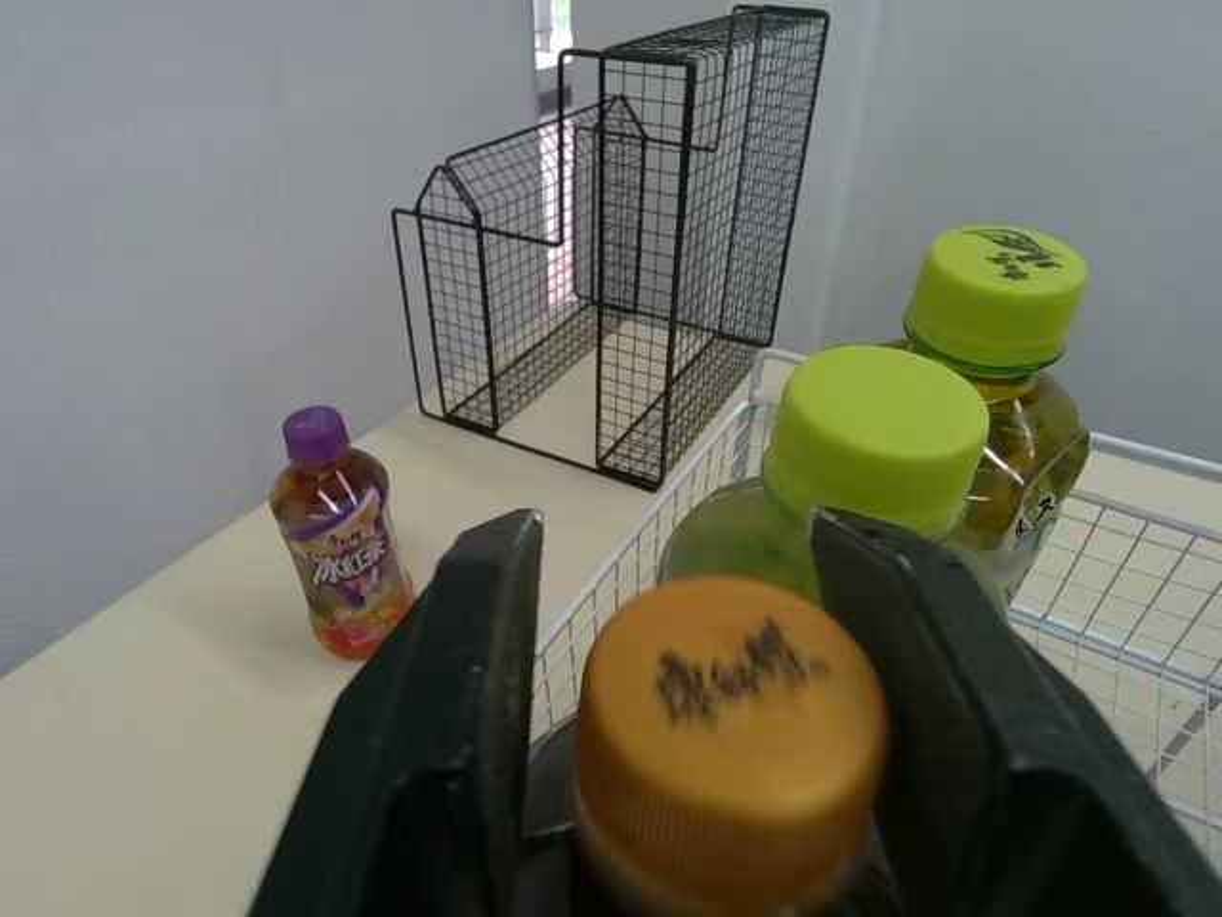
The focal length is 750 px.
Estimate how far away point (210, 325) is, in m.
0.634
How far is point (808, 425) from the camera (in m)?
0.106
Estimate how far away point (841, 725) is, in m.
0.064
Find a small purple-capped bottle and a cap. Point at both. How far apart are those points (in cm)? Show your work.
Small purple-capped bottle: at (340, 554), depth ~ 39.0 cm
Cap: at (730, 734), depth ~ 6.3 cm
Difference in the image plane ~ 15.5 cm
Depth difference = 39.0 - 6.3 = 32.7 cm
Straight-line distance = sqrt(difference in the image plane**2 + depth difference**2) = sqrt(15.5**2 + 32.7**2) = 36.2 cm
